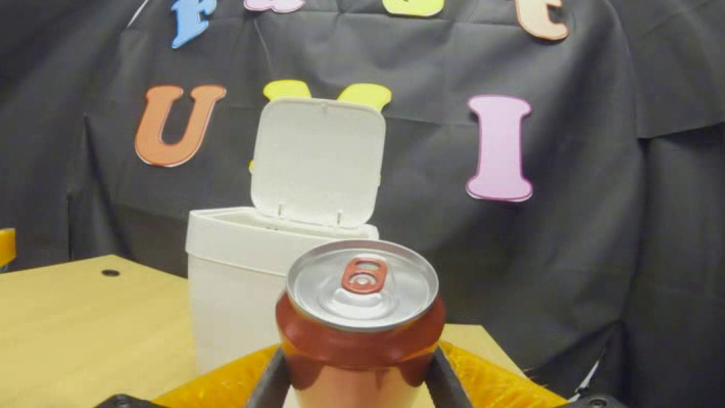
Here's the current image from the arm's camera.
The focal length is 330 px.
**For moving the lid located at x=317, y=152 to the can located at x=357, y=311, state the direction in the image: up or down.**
down

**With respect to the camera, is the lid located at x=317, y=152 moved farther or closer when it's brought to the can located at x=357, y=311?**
closer

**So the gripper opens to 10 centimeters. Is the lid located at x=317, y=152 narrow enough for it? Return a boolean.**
false

